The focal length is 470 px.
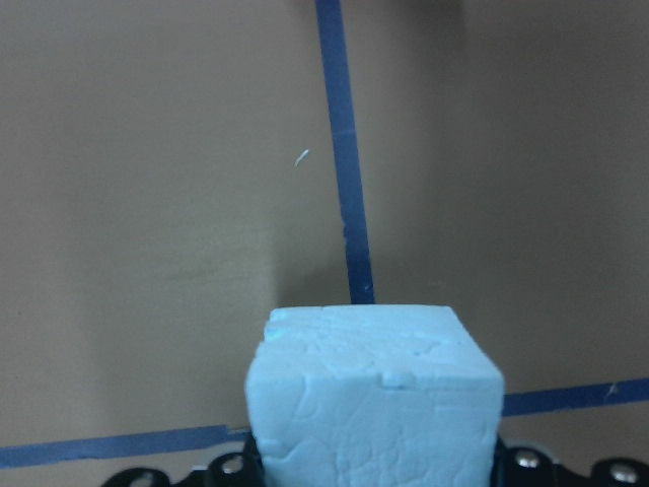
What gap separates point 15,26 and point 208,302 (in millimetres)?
138

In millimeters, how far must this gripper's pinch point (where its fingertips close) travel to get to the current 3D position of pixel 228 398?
72

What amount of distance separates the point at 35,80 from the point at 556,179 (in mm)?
218

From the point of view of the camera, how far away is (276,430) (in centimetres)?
11.5

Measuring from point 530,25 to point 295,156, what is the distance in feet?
0.354

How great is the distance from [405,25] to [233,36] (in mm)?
69

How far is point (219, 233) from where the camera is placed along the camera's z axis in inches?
7.79

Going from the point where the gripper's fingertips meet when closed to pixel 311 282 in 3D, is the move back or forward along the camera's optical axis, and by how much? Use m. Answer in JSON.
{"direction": "forward", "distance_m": 0.039}

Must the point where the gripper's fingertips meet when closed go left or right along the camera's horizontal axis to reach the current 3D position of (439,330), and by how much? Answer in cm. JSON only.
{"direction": "right", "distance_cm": 2.2}

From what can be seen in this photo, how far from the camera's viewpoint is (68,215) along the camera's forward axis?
198 mm

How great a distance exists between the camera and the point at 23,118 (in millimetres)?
194

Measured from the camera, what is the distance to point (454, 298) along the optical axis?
19.9 centimetres

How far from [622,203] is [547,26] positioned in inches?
3.09

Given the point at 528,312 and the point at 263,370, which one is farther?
the point at 528,312

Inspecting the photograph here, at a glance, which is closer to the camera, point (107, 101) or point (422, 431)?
point (422, 431)

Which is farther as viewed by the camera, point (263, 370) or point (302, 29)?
point (302, 29)

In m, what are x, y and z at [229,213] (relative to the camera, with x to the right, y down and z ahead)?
(-0.042, -0.012, 0.197)

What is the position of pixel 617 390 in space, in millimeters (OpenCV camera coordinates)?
(125, 64, 202)

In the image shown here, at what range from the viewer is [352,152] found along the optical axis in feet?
0.635

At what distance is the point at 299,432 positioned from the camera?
0.378ft

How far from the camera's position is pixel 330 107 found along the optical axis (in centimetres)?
19.2

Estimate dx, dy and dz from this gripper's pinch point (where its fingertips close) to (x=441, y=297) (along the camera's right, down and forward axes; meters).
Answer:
(0.036, -0.035, 0.039)

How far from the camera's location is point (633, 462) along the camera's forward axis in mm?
104

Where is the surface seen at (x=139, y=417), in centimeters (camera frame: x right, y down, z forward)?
(-8.4, 7.7, 20.7)

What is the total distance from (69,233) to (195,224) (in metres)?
0.054
